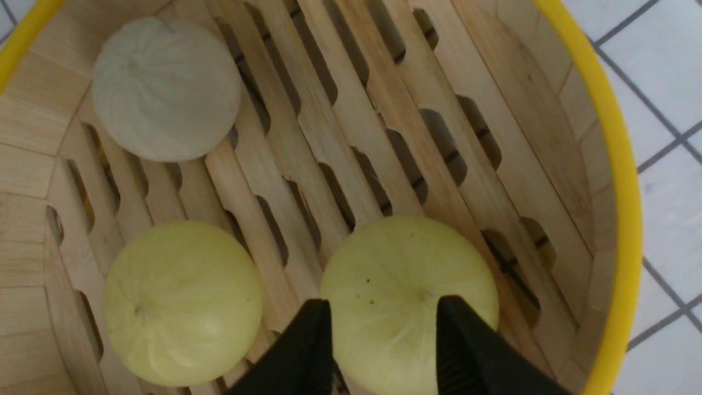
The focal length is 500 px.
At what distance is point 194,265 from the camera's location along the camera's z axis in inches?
6.20

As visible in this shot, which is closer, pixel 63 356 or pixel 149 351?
pixel 149 351

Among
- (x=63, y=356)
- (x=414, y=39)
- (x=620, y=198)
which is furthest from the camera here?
(x=63, y=356)

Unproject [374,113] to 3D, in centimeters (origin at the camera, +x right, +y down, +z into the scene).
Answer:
(0.5, -3.4, 18.1)

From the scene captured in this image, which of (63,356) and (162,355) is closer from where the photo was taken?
(162,355)

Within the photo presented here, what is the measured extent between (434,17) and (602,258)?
101 millimetres

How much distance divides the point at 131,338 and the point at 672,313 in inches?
7.30

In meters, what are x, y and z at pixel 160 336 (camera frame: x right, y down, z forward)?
(-0.062, 0.040, 0.153)

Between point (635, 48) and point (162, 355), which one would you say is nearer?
point (162, 355)

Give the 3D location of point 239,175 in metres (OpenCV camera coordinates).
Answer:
(-0.047, -0.012, 0.192)

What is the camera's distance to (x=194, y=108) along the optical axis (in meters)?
0.170

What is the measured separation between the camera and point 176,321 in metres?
0.153

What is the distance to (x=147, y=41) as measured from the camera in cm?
16.6

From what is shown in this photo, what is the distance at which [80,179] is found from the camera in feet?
0.695

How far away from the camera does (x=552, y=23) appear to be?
0.145m

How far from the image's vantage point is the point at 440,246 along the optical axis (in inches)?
5.83

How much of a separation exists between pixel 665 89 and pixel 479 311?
11.5 centimetres

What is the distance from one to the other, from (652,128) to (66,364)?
9.62 inches

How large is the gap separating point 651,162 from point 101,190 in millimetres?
215

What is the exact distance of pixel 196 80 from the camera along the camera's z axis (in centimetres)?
16.9

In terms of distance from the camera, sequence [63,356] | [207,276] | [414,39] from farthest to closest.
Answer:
[63,356] → [414,39] → [207,276]

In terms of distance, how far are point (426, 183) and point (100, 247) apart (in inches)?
5.30

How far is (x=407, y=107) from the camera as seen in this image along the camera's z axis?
0.583ft
